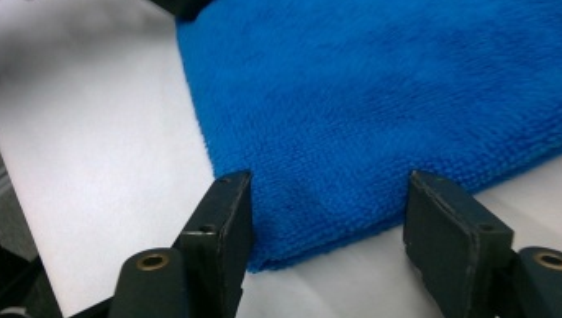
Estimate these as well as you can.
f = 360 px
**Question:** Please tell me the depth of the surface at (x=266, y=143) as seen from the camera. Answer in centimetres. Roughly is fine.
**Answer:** About 12 centimetres

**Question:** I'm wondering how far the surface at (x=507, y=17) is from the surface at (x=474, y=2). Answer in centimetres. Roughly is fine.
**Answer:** About 2 centimetres

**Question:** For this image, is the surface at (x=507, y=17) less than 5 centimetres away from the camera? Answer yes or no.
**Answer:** No

